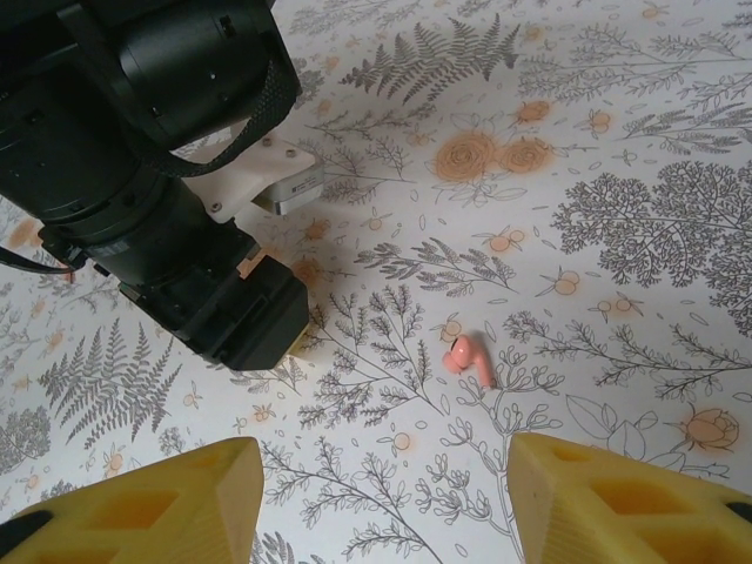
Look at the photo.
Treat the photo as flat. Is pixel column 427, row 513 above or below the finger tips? In the photo, pixel column 427, row 513 is below the finger tips.
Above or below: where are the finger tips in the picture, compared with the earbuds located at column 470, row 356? In the picture, the finger tips are below the earbuds located at column 470, row 356.
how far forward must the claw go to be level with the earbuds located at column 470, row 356 About 5.4 in, forward only.
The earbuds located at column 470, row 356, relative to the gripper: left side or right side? Right, as far as I can tell.
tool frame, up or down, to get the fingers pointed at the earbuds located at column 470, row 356 You'd move down.
